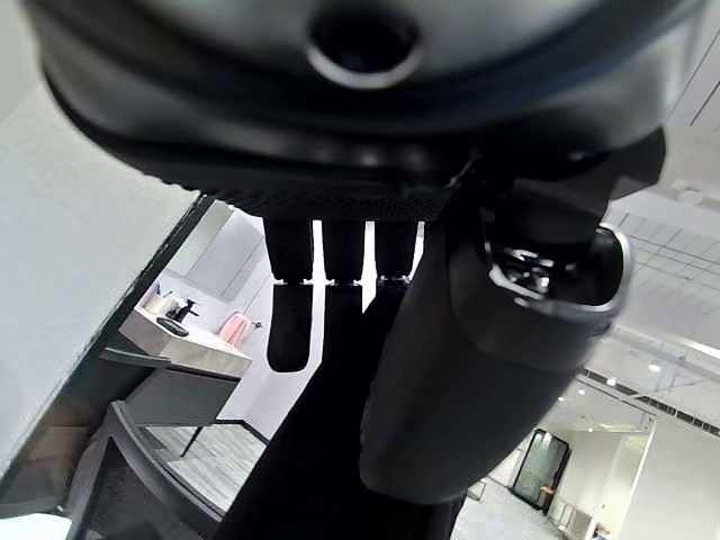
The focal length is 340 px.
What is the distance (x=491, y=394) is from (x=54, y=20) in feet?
0.29

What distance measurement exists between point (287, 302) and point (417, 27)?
0.383 feet

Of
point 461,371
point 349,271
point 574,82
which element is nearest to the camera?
point 574,82

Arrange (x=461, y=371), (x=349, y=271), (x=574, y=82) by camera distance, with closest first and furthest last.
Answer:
(x=574, y=82) < (x=461, y=371) < (x=349, y=271)

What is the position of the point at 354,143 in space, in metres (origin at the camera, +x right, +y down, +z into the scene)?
(-0.004, -0.023, 0.057)

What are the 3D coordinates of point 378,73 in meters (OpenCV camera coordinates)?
(0.000, -0.030, 0.048)

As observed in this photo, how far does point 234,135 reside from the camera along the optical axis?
0.182ft

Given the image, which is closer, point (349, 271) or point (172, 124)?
point (172, 124)

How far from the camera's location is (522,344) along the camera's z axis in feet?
0.21

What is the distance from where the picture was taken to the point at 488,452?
7.9cm

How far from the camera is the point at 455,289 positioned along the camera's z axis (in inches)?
2.55

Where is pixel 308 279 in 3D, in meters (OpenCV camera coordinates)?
(-0.029, -0.002, 0.147)

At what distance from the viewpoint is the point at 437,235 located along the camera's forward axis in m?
0.07

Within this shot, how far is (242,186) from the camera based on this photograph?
65mm

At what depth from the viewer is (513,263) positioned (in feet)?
0.21

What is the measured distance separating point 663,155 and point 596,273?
0.02 metres

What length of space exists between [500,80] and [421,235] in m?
0.09

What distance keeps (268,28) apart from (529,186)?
47 millimetres

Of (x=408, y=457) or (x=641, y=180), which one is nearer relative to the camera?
(x=641, y=180)

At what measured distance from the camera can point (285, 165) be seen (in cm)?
6.0

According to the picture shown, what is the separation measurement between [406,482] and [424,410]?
0.03 metres

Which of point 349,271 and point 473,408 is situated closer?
point 473,408

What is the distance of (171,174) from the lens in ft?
0.20
